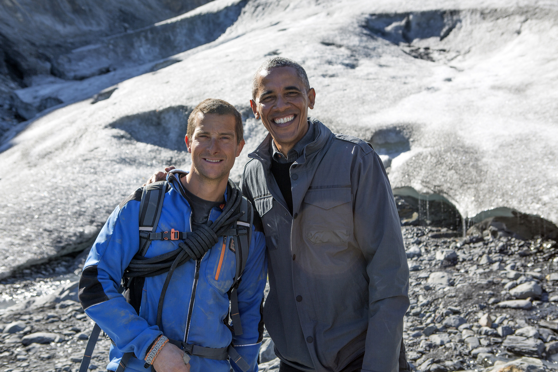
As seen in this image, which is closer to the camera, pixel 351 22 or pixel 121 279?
pixel 121 279

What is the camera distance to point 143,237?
2.52 meters

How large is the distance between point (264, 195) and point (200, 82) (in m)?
8.86

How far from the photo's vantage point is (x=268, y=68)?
9.34 ft

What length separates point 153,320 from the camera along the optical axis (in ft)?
8.13

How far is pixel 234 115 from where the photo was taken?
291 centimetres

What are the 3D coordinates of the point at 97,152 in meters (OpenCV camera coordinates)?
(-4.13, -0.75, 9.08)

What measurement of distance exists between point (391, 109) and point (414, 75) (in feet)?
8.12

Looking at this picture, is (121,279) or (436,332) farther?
(436,332)

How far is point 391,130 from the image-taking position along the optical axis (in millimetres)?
7625

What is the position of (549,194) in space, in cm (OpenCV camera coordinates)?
(372, 12, 548)

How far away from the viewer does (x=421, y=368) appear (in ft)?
12.8

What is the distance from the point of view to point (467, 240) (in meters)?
5.96

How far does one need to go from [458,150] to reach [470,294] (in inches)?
113

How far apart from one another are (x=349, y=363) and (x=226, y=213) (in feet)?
4.02

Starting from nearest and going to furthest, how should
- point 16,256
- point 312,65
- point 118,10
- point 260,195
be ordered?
point 260,195, point 16,256, point 312,65, point 118,10

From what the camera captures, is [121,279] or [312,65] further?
[312,65]

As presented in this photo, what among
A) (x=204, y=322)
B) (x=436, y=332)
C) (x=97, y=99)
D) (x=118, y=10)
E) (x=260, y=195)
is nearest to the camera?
(x=204, y=322)

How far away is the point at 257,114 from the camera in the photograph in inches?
119

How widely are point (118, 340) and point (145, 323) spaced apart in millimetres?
170

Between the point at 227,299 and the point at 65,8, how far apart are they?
25846mm

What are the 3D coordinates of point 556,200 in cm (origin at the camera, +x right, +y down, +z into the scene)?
(374, 20, 538)

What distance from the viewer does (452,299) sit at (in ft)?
15.9
